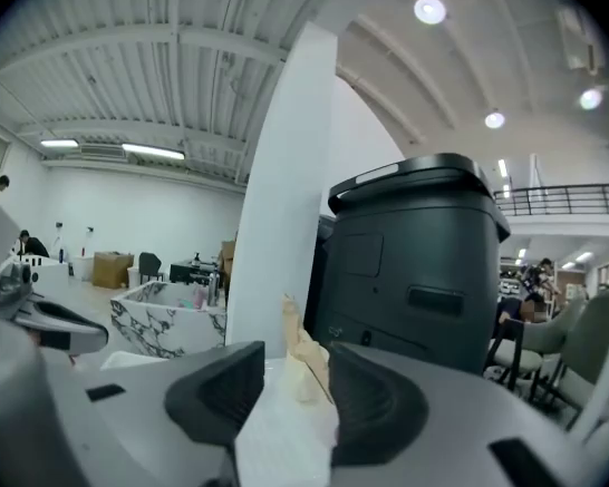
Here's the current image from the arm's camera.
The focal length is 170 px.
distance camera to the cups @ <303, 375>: 9.8 inches.
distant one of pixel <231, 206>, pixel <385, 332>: Pixel <231, 206>.
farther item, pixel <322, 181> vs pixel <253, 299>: Pixel <322, 181>.
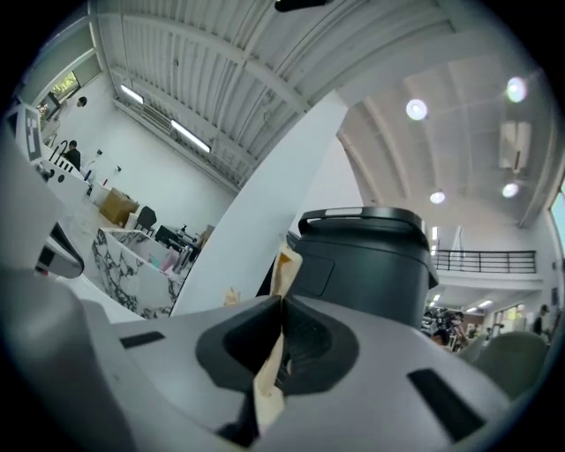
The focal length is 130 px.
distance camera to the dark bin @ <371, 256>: 13.1 inches.
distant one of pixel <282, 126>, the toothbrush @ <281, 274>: Pixel <282, 126>.
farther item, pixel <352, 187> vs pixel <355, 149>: Pixel <355, 149>.
